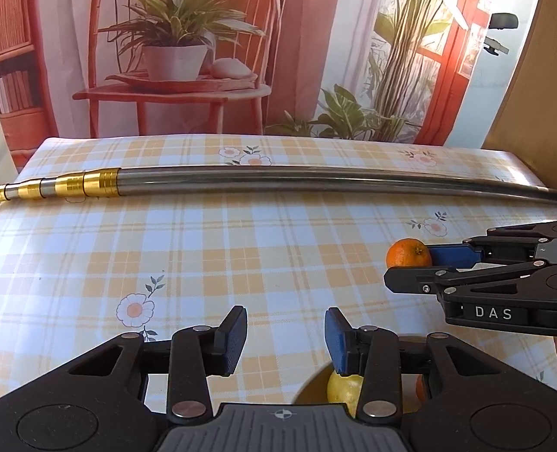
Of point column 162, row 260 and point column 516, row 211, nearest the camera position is point column 162, row 260.
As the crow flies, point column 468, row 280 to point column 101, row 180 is 13 inches.
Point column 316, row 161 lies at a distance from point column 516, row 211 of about 12 inches.
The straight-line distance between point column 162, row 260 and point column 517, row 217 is 18 inches.
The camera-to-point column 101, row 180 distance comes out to 11 inches.
